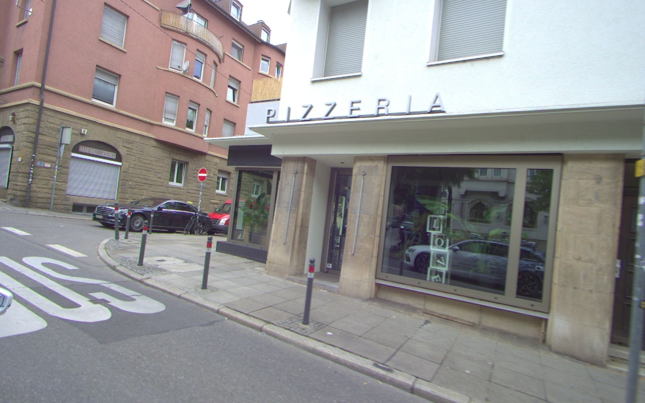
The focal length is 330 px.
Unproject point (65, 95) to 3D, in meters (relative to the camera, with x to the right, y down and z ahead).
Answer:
(-12.70, -5.43, 16.25)

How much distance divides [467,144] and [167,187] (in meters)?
20.1

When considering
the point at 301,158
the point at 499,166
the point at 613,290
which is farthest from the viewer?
the point at 301,158

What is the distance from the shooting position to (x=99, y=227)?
13074 mm

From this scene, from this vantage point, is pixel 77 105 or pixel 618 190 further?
pixel 77 105

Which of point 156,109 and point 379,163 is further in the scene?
point 156,109

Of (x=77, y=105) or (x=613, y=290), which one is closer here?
(x=613, y=290)

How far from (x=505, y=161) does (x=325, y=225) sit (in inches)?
161

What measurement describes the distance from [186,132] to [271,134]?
1611cm

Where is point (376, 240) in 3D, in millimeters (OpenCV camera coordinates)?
(971, 538, 6196)

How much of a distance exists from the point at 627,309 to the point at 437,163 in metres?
3.34

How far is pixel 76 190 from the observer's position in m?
17.2

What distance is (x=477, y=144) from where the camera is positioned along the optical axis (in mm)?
5380

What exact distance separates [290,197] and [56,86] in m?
15.5

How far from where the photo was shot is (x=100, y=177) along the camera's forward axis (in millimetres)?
18074

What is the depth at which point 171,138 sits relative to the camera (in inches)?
814

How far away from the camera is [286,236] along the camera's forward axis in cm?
716

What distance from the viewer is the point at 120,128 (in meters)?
18.5

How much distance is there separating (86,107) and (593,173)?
20.9m

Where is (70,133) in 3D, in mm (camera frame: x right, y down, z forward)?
(-12121, -3535, 15843)

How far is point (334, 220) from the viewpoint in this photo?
8.28 metres

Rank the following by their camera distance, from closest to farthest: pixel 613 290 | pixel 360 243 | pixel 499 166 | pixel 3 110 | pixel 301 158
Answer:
1. pixel 613 290
2. pixel 499 166
3. pixel 360 243
4. pixel 301 158
5. pixel 3 110

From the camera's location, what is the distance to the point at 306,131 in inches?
271
